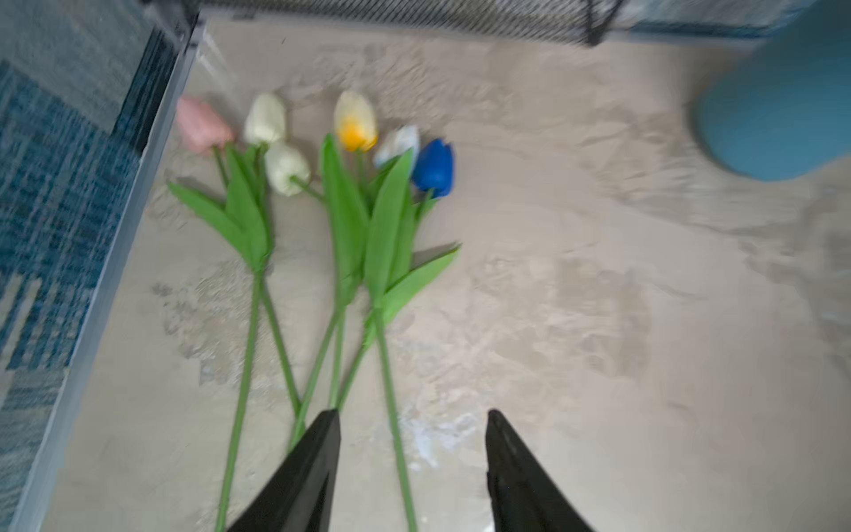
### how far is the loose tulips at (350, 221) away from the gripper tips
approx 0.153 metres

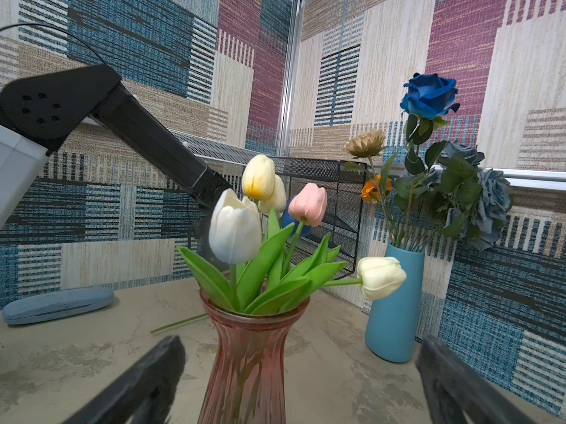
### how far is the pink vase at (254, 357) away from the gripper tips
approx 0.127 metres

